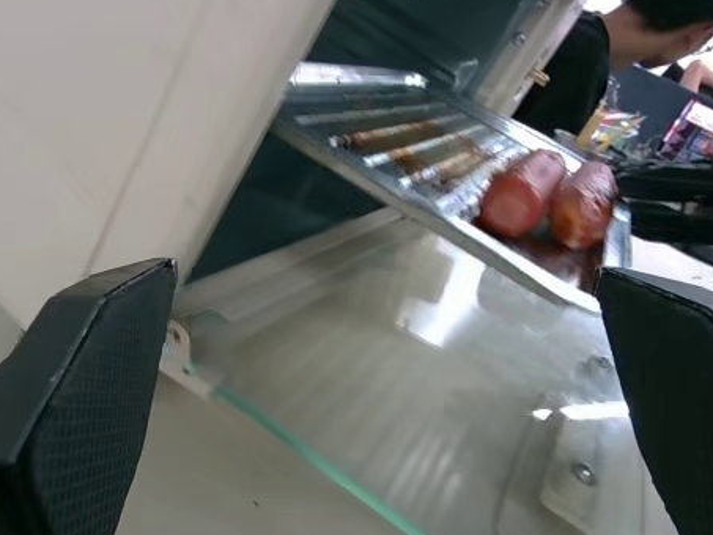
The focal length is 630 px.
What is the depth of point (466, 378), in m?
0.30
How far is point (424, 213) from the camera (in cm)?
17.3
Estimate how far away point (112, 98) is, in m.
0.16
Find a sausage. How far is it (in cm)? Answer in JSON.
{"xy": [517, 202], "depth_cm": 21.7}
